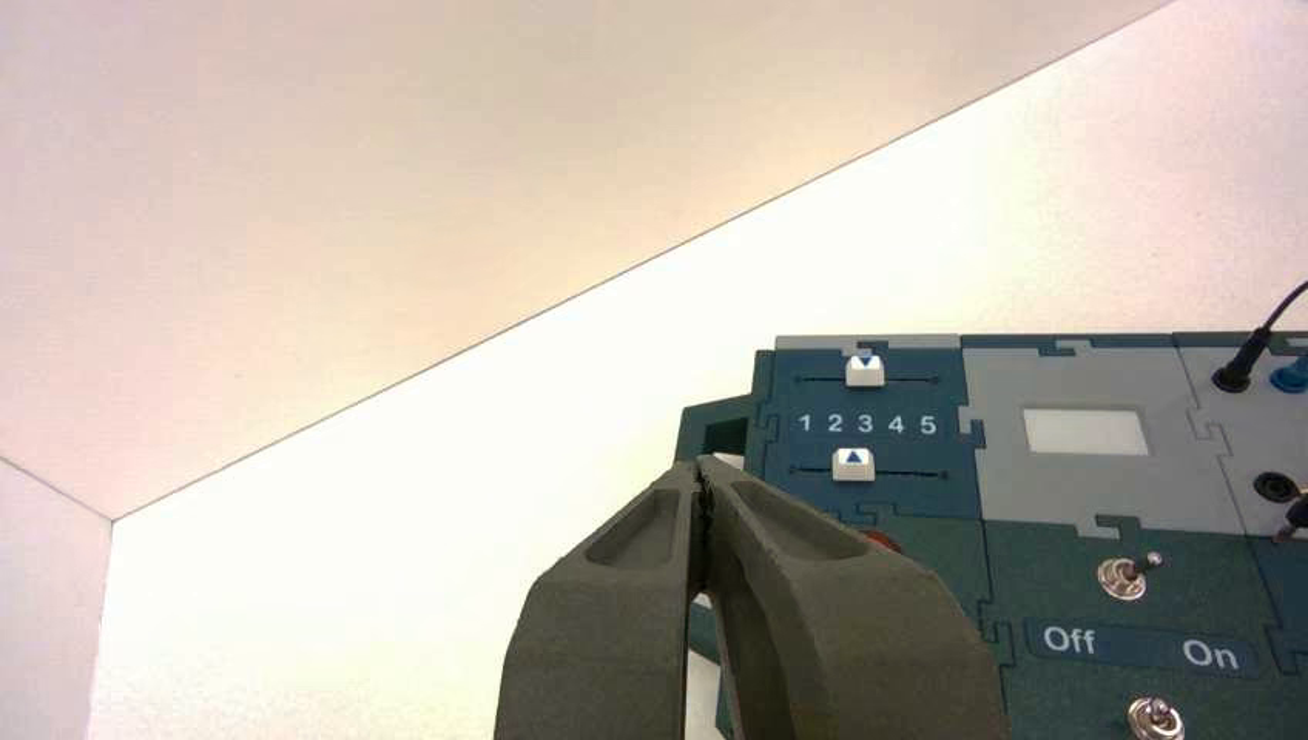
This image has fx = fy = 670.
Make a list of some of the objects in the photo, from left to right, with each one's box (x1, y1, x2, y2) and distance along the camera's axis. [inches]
- green gray task board: [676, 333, 1308, 740], 11.4 in
- black probe plug: [1212, 281, 1308, 393], 12.0 in
- blue plug: [1269, 355, 1308, 393], 11.9 in
- black probe plug: [1273, 493, 1308, 543], 10.5 in

